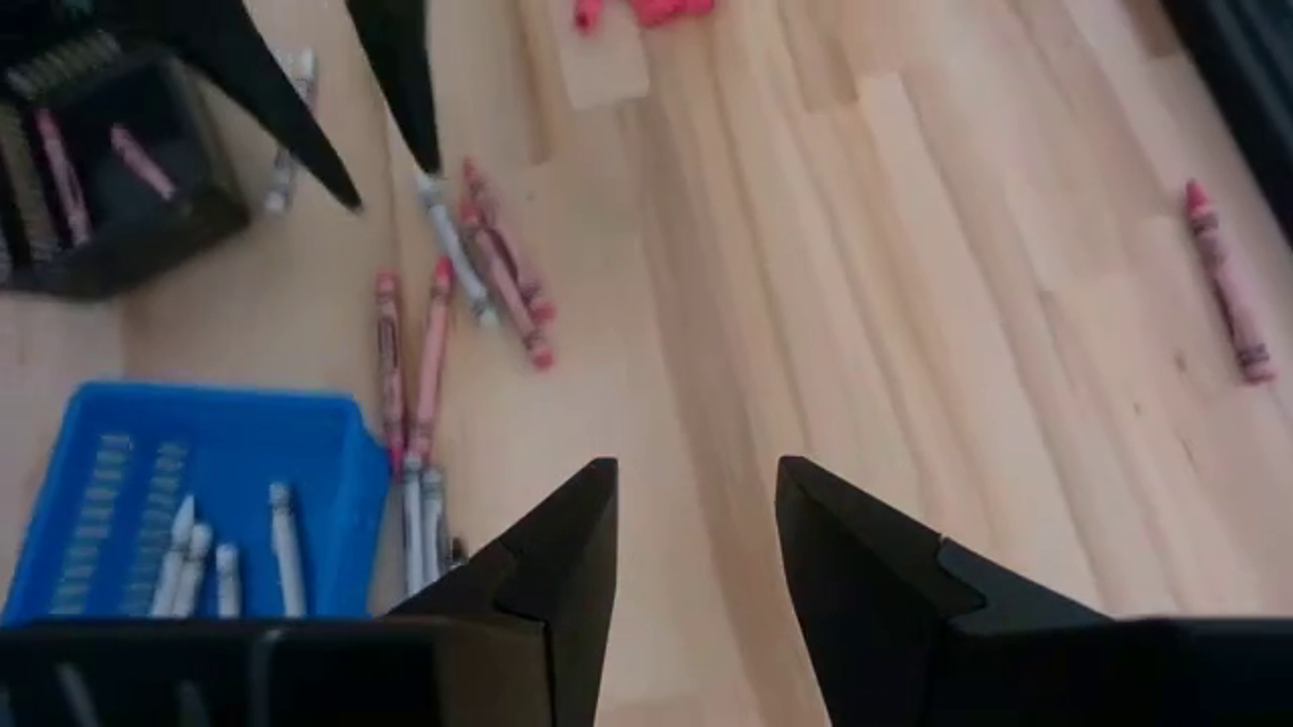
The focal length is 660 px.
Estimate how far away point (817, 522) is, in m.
0.09
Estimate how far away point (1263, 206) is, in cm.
29.0
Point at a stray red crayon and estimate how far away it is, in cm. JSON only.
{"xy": [1223, 281], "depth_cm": 27.8}
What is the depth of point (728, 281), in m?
0.30
